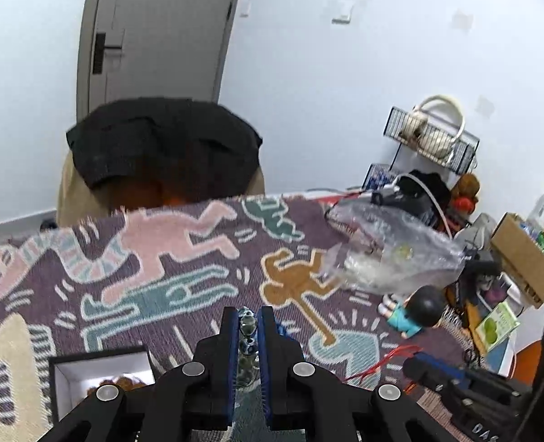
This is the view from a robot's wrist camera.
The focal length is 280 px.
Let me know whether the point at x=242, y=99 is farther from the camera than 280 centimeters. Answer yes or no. No.
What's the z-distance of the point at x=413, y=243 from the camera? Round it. 48 centimeters.
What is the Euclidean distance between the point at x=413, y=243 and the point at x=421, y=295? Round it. 14 centimeters.
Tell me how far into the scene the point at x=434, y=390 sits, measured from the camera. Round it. 15 centimeters.
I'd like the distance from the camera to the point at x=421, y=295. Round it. 36 centimeters.
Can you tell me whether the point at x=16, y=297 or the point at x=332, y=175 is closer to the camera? The point at x=16, y=297.
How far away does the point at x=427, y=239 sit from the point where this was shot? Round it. 47 centimeters.
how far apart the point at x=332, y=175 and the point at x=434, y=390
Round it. 104 centimeters.
